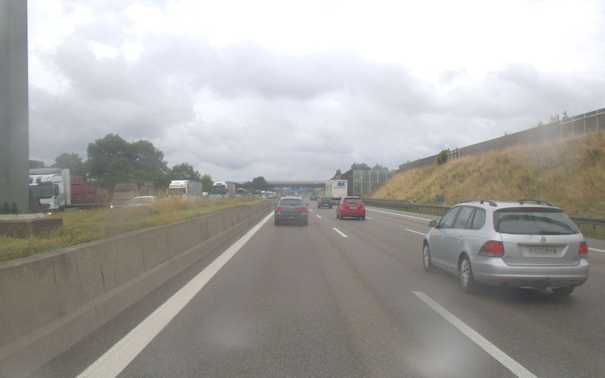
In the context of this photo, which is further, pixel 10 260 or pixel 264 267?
pixel 264 267

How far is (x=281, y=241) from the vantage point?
18.8 m

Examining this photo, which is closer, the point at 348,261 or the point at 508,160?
the point at 348,261

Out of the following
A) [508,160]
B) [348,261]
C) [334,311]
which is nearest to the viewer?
[334,311]

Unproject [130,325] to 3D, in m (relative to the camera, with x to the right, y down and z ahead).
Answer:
(-2.03, 1.53, 6.63)

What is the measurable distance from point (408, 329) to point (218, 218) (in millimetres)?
11852

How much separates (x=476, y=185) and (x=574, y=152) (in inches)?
495

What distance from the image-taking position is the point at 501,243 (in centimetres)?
771

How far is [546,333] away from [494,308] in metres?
1.23

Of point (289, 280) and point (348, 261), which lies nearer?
point (289, 280)

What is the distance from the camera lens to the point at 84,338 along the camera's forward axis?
5903 millimetres

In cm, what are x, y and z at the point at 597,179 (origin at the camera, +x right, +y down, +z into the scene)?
(1863, -54, 3541)

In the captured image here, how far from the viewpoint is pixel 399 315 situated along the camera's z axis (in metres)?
7.35

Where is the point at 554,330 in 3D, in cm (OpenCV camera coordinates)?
(295, 158, 656)

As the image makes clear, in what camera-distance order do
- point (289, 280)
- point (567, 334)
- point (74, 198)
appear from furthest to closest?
point (74, 198)
point (289, 280)
point (567, 334)

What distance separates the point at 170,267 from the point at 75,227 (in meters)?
2.65

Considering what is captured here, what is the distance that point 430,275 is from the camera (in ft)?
36.1

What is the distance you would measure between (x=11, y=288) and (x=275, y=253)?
1021 centimetres

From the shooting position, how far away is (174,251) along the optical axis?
1086 centimetres

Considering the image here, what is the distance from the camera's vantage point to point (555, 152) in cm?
4870

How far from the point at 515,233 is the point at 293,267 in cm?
554

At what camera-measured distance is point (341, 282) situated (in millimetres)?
9948

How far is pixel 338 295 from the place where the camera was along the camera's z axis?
28.3 ft
